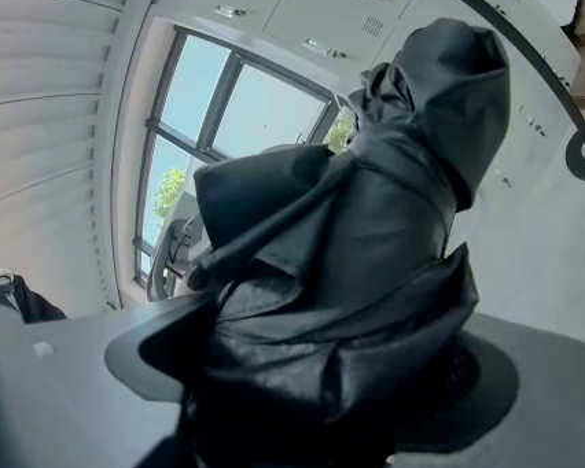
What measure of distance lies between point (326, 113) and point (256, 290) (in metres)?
1.502

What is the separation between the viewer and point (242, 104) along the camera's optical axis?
4.581 ft

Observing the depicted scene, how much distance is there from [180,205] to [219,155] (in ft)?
5.679

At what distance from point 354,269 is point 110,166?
8.047 feet

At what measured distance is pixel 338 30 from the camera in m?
0.523

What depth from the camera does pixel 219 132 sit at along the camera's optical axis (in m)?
1.553

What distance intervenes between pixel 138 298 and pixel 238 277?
12.768ft

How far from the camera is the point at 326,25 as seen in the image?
520 mm

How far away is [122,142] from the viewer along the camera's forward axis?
1.490 metres

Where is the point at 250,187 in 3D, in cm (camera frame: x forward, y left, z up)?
(8.3, 1.7, 1.9)

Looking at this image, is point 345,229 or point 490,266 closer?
point 345,229

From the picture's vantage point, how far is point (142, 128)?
1603 millimetres

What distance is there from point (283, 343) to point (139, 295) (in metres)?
3.924

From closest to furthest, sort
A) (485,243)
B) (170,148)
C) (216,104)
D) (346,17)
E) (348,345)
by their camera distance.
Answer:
(348,345) < (346,17) < (485,243) < (216,104) < (170,148)

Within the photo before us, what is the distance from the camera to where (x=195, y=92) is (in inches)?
56.75

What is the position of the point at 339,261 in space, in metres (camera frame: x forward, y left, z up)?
(0.082, -0.019, -0.011)

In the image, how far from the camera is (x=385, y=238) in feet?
0.265

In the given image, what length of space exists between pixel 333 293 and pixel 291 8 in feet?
3.136

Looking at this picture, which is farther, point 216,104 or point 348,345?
point 216,104

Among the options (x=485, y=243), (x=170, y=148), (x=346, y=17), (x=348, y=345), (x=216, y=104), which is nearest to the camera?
(x=348, y=345)

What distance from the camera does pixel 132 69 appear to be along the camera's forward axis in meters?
1.108

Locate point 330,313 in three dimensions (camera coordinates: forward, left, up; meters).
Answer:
(0.075, -0.014, -0.030)

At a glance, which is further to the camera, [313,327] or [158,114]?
[158,114]
